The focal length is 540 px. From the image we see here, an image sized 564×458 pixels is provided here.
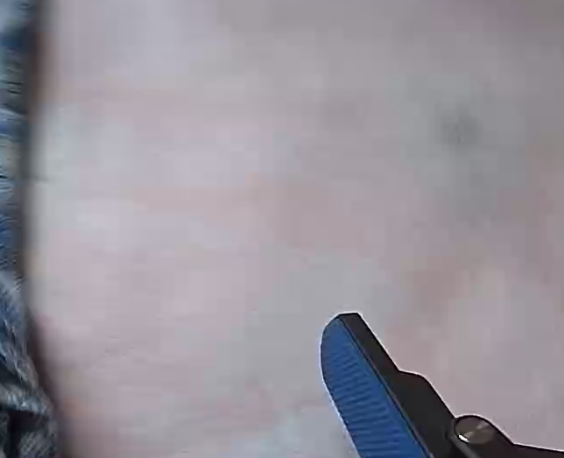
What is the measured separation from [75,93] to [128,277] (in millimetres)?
78

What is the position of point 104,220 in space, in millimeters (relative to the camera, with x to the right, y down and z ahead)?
(-53, -2, 154)

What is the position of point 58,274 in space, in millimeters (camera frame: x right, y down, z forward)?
(-62, 14, 141)

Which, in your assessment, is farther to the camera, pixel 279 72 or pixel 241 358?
pixel 279 72

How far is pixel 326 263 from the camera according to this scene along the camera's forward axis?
163 mm

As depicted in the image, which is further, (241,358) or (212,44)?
(212,44)

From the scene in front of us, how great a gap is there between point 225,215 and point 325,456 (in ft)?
0.254

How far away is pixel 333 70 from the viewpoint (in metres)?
0.213

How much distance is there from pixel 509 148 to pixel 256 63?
0.365 feet

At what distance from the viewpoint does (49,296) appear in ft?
0.451

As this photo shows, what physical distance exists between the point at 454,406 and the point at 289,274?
0.064 m

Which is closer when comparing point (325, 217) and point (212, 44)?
point (325, 217)

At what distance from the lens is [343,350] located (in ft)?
0.377

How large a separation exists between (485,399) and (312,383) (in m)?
0.055

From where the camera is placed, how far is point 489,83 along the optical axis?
0.761 ft

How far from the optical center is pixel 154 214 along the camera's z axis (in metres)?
0.159

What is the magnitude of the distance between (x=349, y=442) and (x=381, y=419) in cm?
4.4

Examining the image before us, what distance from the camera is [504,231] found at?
0.185 m

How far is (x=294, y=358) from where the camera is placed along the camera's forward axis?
0.144m

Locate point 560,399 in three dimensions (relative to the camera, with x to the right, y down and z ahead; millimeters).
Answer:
(93, 56, 152)

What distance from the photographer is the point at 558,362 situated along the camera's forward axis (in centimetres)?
16.0

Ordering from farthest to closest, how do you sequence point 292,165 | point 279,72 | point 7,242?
point 279,72, point 292,165, point 7,242

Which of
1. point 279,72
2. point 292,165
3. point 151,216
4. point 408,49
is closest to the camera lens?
point 151,216
